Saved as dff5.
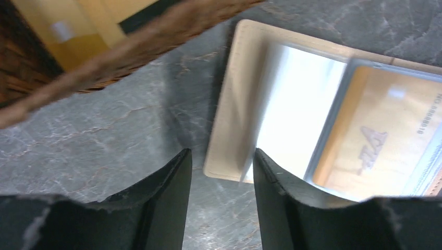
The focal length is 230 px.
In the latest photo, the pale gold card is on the right.
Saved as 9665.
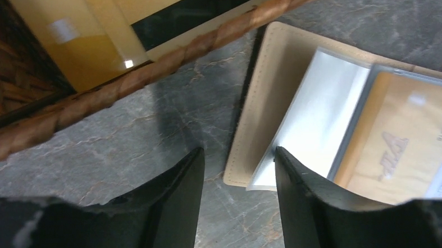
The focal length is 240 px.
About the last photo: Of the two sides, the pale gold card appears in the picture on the right.
